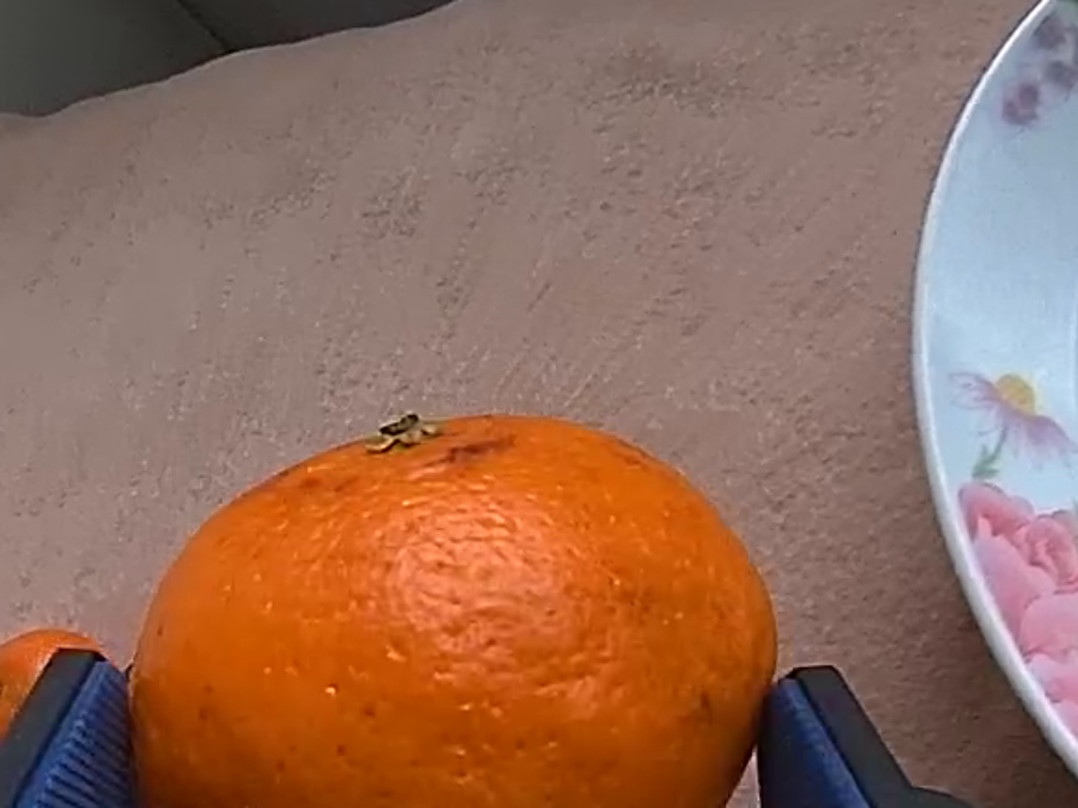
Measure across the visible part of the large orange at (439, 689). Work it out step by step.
Real span: about 6.9 cm
Edge pixels: (131, 745), (777, 628)
Apparent span = sqrt((777 - 131)^2 + (745 - 628)^2) = 657 px
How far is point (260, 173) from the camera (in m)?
0.319
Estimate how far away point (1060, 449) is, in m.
0.144
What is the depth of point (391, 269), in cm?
26.8
